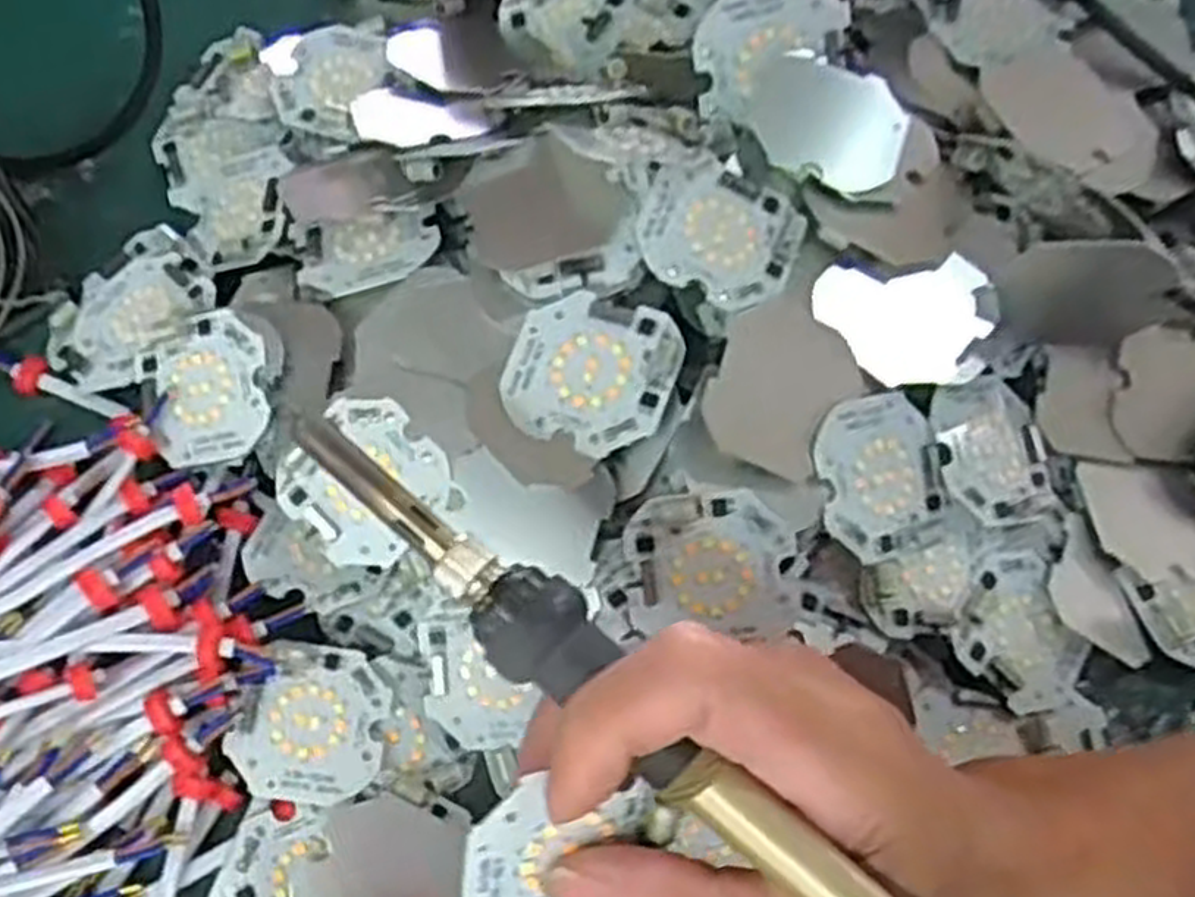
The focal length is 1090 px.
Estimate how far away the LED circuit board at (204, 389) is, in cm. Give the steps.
Opposite edges: (216, 309), (216, 467)
True span ≈ 5.0 cm
Apparent span = 467 − 309 = 158 px
Distance from the camera = focal length × true span / apparent span = 1090 × 5.0 / 158 = 34.5 cm
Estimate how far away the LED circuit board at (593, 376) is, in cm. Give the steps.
Opposite edges: (513, 343), (669, 403)
True span ≈ 4.8 cm
Apparent span = √((669 − 513)² + (403 − 343)²) = 167 px
Distance from the camera = focal length × true span / apparent span = 1090 × 4.8 / 167 = 31.3 cm
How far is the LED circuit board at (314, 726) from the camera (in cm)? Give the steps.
Opposite edges: (223, 740), (384, 740)
True span ≈ 4.8 cm
Apparent span = 384 − 223 = 161 px
Distance from the camera = focal length × true span / apparent span = 1090 × 4.8 / 161 = 32.5 cm
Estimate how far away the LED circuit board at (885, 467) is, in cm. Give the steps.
Opposite edges: (876, 393), (876, 561)
True span ≈ 4.9 cm
Apparent span = 561 − 393 = 168 px
Distance from the camera = focal length × true span / apparent span = 1090 × 4.9 / 168 = 31.8 cm
